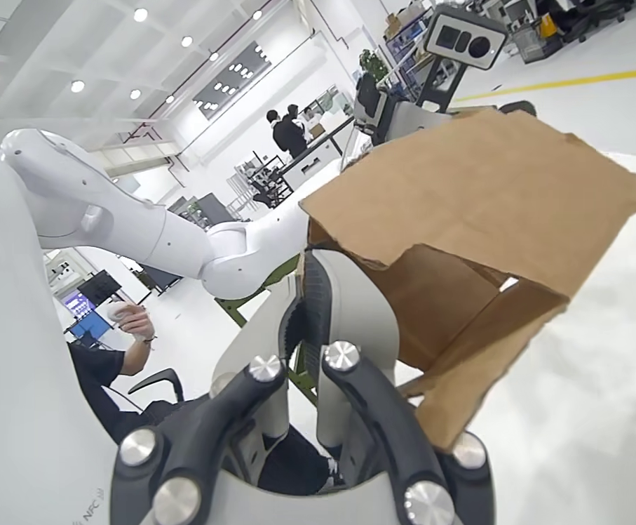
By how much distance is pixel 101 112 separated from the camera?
5734mm

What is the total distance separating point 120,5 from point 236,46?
227.0 centimetres

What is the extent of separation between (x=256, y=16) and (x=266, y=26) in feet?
0.855

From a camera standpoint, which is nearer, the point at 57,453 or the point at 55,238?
the point at 57,453

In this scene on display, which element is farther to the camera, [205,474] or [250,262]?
[250,262]

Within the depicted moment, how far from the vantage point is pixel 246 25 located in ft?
20.567

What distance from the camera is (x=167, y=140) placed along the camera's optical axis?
248.78 inches

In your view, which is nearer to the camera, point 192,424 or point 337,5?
point 192,424

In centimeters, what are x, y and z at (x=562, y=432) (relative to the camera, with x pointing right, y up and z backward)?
(22.7, -15.9, -30.0)

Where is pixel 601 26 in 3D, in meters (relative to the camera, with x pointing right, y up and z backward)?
(2.891, 2.415, -3.325)

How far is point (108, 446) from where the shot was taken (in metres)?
0.322

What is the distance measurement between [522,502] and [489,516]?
0.310 meters

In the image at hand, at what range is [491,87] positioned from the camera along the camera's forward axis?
13.235 ft

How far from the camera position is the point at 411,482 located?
59mm

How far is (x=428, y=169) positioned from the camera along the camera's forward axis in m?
0.124

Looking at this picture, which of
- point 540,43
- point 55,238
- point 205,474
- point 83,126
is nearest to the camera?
point 205,474

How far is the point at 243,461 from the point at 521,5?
5163 mm

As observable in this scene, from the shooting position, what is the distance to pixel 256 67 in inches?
249.47

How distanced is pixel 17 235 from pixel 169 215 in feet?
0.762

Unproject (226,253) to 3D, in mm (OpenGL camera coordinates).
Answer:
(-151, 12, -531)

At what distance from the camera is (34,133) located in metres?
0.383

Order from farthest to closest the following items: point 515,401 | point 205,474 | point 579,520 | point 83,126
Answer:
point 83,126 > point 515,401 > point 579,520 > point 205,474

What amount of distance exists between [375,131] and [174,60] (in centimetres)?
722.3
